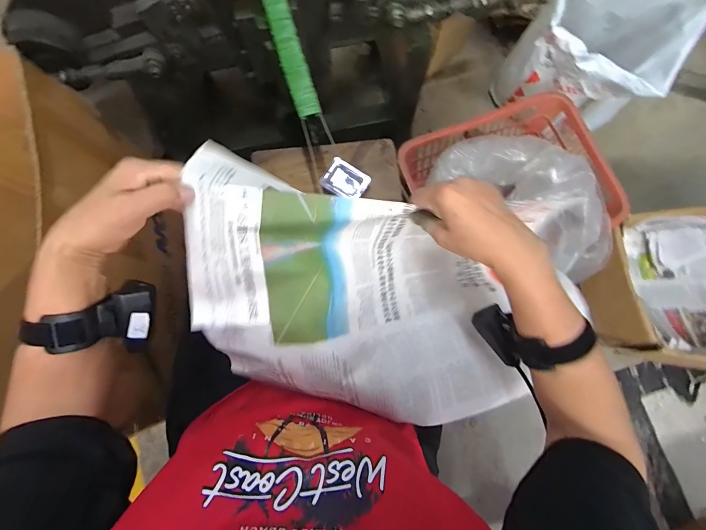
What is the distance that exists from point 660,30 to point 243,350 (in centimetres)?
131.4

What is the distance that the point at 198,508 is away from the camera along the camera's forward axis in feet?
0.793

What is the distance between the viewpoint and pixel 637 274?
1035 millimetres

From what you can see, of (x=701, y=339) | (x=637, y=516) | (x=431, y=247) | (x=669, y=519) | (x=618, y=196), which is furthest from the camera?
(x=669, y=519)

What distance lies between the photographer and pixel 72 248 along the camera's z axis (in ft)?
0.878

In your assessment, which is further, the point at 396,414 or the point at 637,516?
the point at 396,414

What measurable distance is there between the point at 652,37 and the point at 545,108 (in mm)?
346

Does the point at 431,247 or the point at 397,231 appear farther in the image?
the point at 431,247

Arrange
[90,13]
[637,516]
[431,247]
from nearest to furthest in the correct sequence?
[637,516] < [431,247] < [90,13]

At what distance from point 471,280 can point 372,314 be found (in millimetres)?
178

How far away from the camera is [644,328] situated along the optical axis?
0.830 metres

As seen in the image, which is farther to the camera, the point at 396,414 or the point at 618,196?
the point at 618,196

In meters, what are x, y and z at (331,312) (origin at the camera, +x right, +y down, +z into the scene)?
(-0.025, 0.055, 0.371)

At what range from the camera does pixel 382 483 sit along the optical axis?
0.272 meters

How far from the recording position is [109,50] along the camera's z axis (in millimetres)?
641

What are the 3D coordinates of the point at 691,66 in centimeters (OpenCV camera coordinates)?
(151.5, -88.8, 144.9)

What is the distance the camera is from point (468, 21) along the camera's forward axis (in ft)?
3.929

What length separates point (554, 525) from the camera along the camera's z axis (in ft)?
0.960

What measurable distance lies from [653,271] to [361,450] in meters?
1.208

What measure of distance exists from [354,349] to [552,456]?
22.3 centimetres

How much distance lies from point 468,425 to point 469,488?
18.4cm

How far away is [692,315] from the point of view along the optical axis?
3.634 ft

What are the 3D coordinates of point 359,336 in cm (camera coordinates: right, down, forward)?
(0.8, 8.8, 39.7)
